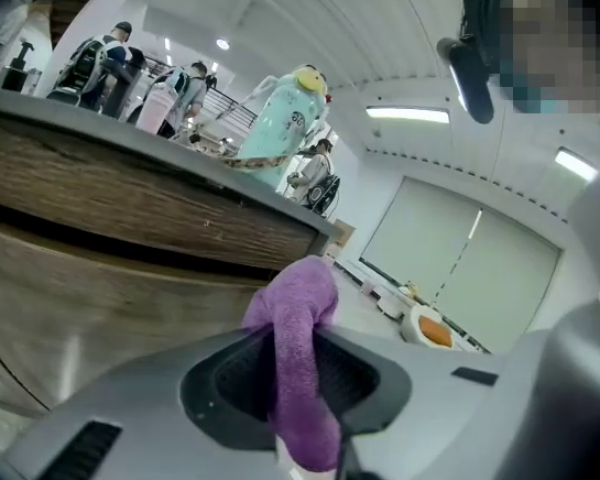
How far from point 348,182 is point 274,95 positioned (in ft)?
13.753

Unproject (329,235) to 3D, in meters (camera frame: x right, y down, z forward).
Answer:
(0.032, -0.005, 0.178)

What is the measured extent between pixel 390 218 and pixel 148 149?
385.2cm

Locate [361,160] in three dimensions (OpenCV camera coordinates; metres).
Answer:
(1.555, -1.993, 3.867)

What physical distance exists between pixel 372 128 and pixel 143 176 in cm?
384.0

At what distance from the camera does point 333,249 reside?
343.7cm

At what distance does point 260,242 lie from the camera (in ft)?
0.434

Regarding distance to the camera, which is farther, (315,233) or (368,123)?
(368,123)

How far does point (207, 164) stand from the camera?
82 mm

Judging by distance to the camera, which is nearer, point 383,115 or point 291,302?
point 291,302

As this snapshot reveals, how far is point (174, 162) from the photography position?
6.9cm

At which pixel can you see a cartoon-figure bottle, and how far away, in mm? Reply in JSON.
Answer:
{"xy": [290, 118], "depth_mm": 190}

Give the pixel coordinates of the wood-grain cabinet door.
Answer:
(76, 305)

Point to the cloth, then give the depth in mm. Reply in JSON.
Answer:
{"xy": [294, 331], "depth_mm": 83}

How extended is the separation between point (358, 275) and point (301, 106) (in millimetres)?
3550

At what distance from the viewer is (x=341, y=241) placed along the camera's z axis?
12.093ft

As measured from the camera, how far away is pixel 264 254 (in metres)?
0.141

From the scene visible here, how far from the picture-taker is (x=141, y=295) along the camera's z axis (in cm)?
9.0

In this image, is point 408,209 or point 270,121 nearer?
point 270,121

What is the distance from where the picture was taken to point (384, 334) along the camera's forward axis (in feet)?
5.712
